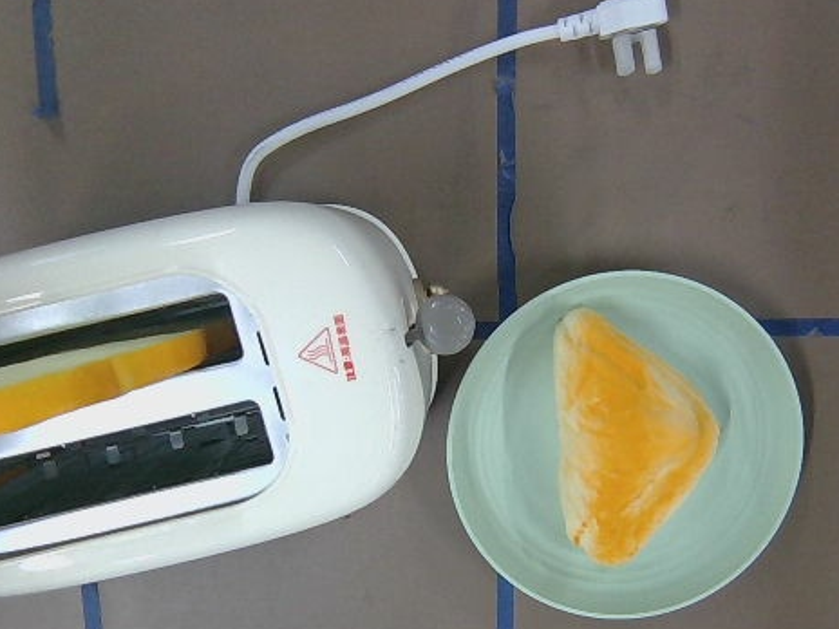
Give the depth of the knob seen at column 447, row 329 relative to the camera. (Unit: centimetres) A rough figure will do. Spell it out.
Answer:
Thirty-four centimetres
